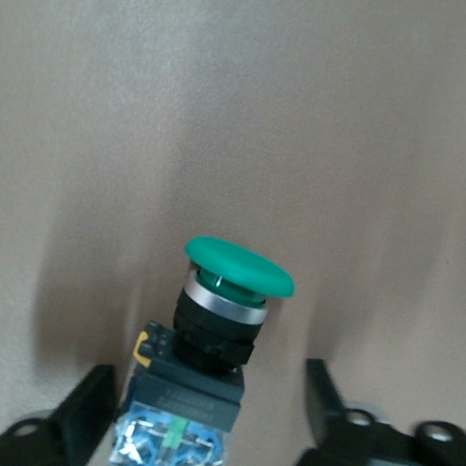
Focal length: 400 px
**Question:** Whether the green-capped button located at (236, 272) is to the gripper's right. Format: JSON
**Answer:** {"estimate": true}

